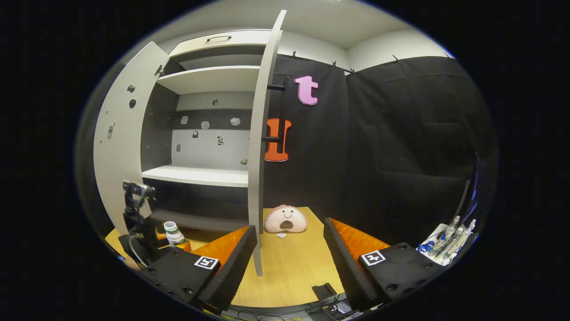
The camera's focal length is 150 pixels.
Input: How far does pixel [284, 85] lie from the point of view of this shot (mm)? Number only.
Output: 214
Input: Which is the closer of the two, pixel [267, 186] or pixel [240, 226]?
Output: pixel [240, 226]
Input: How far back from the lens is pixel [371, 110] (mm)? Number only.
Output: 903
Input: Tell me which of pixel [326, 136] and pixel [284, 269] sits nearer to the lens.
Output: pixel [284, 269]
Input: Could you estimate how far pixel [348, 90] is from the camera (mm)? Number only.
Output: 1047
Input: Pixel [371, 110] from pixel [240, 226], distance (mm)? Number only.
Output: 1221
